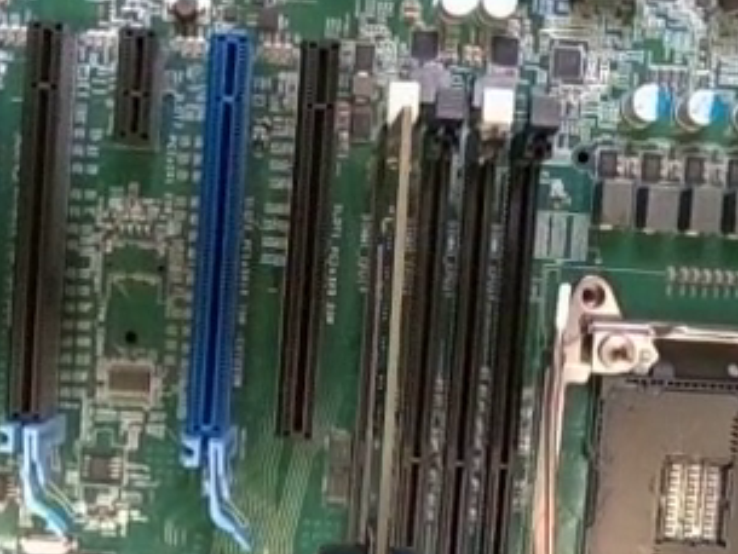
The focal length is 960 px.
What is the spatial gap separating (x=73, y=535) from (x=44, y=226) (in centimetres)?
7.3

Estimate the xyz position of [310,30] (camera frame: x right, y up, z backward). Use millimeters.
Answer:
(-14, 57, -221)

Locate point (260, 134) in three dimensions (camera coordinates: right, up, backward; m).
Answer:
(-0.025, 0.033, -0.220)

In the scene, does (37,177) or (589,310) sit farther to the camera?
(589,310)

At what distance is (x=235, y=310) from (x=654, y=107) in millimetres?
105

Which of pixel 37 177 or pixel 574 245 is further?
pixel 574 245

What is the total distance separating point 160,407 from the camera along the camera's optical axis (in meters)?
0.219

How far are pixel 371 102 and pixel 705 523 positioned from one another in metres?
0.127

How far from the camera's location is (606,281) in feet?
0.747

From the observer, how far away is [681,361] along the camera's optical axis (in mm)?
230

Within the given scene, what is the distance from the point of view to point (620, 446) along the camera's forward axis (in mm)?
228

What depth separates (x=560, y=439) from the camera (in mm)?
227

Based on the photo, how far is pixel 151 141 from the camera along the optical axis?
211 millimetres

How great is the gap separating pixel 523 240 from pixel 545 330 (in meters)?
0.022

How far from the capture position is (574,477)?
228mm

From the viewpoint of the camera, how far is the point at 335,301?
22.2cm

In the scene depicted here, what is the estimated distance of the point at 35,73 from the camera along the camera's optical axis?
205 millimetres

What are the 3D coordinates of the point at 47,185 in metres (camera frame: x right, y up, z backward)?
(-0.071, 0.020, -0.207)

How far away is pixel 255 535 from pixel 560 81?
0.420 ft

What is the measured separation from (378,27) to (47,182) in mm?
83
